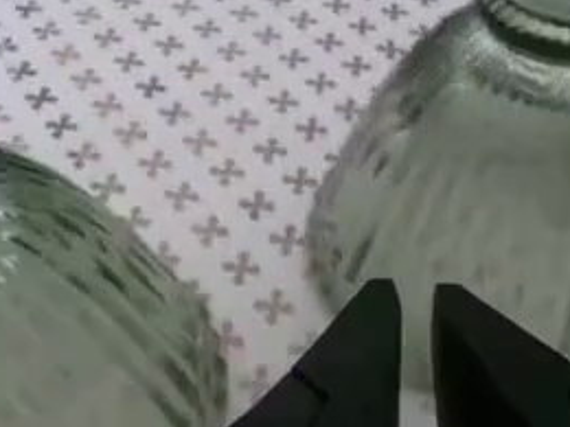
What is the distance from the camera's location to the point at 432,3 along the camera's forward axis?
194mm

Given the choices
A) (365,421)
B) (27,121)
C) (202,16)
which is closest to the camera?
(365,421)

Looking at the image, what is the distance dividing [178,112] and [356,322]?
0.095 m

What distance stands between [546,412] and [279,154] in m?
0.104

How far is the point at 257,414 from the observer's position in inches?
2.62

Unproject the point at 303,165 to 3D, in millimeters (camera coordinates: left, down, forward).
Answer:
(-5, -11, 158)

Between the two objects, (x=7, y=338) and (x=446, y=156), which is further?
(x=446, y=156)

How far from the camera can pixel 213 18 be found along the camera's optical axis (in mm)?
191

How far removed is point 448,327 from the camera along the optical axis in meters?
0.091

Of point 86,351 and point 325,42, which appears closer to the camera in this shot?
point 86,351

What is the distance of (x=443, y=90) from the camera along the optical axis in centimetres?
11.3

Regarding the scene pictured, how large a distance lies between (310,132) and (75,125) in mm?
53

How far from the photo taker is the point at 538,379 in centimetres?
7.1

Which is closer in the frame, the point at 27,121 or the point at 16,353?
the point at 16,353

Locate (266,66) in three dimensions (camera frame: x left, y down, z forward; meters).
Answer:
(0.004, -0.037, 0.179)

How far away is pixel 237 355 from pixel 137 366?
0.098ft

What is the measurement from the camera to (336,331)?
0.086 m

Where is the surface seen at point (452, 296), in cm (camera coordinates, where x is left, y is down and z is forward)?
(-2.4, 1.2, 9.8)

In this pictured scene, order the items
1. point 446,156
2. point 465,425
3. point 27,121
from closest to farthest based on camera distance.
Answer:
point 465,425
point 446,156
point 27,121

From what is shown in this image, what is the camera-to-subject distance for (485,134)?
0.113 meters

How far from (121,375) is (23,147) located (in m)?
0.080

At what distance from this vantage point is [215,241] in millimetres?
145

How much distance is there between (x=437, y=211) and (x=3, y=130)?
102 millimetres
